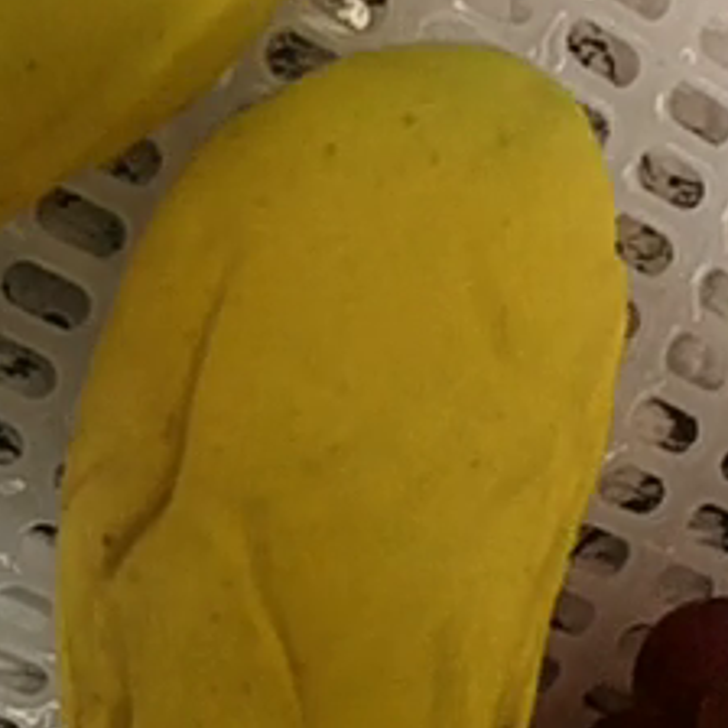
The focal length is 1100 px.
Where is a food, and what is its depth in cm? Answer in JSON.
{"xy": [349, 411], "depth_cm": 7.5}
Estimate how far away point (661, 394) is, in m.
0.139
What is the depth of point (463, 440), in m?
0.076
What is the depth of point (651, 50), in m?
0.135
